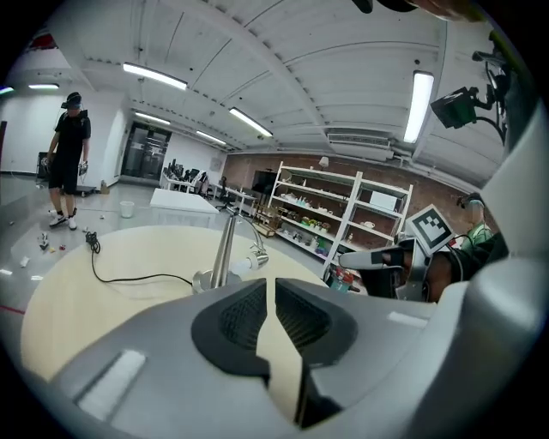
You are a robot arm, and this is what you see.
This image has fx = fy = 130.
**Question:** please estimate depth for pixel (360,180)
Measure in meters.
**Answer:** I'd say 2.13 m.

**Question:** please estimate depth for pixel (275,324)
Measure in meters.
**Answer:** I'd say 0.28 m.

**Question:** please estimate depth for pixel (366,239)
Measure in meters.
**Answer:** I'd say 2.50 m.

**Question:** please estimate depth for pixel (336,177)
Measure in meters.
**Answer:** I'd say 2.50 m.

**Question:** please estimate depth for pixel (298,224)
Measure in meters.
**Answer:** I'd say 3.01 m.

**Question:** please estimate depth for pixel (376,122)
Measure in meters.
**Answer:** I'd say 1.57 m.

